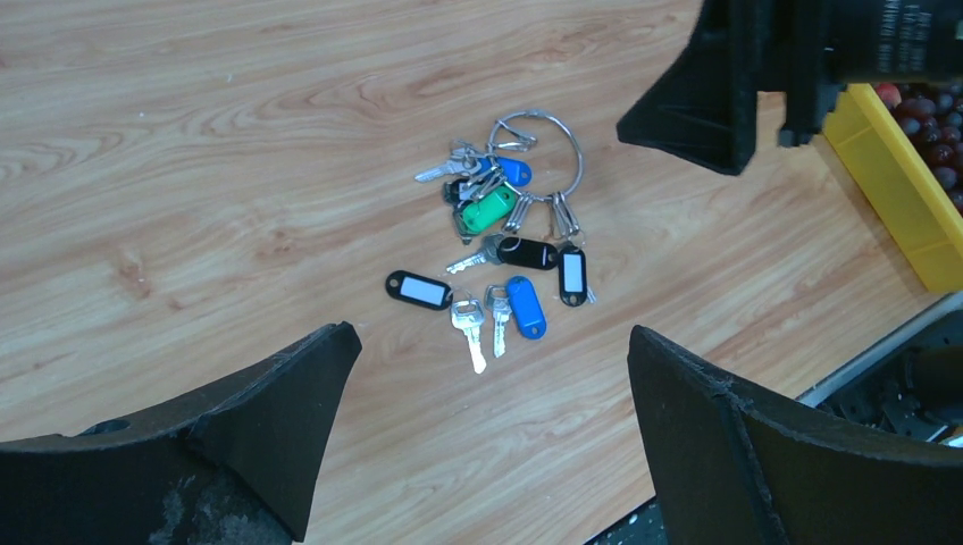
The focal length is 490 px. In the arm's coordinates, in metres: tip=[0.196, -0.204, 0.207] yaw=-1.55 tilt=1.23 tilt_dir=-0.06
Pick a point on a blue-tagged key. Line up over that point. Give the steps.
Blue-tagged key: at (522, 300)
Going straight down, the gripper lands at: (418, 395)
Gap right in the picture: about 0.071 m
Gap up in the picture: about 0.071 m
Picture right, in the arm's axes = (cos(yaw), sin(yaw)) = (cos(-1.55), sin(-1.55)) = (0.021, -1.000)
Picture up, in the arm's axes = (-sin(yaw), cos(yaw)) = (1.000, 0.021)
Move = gap right * picture right + gap up * picture up = 0.071 * (0.021, -1.000) + 0.071 * (1.000, 0.021) = (0.072, -0.070) m
New position = tip + move = (0.196, -0.204) + (0.072, -0.070) = (0.268, -0.274) m
Distance to move = sqrt(0.072^2 + (-0.070)^2) = 0.100 m
Lined up already (within 0.02 m)? 0.100 >= 0.02, so no
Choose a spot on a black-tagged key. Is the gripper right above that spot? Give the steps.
Black-tagged key: at (412, 288)
Going straight down, the gripper lands at: (418, 395)
Gap right in the picture: about -0.010 m
Gap up in the picture: about 0.072 m
Picture right, in the arm's axes = (cos(yaw), sin(yaw)) = (cos(-1.55), sin(-1.55)) = (0.021, -1.000)
Picture up, in the arm's axes = (-sin(yaw), cos(yaw)) = (1.000, 0.021)
Move = gap right * picture right + gap up * picture up = -0.010 * (0.021, -1.000) + 0.072 * (1.000, 0.021) = (0.072, 0.012) m
New position = tip + move = (0.196, -0.204) + (0.072, 0.012) = (0.268, -0.192) m
Distance to move = sqrt(0.072^2 + 0.012^2) = 0.073 m
Lined up (within 0.02 m)? 0.073 >= 0.02, so no
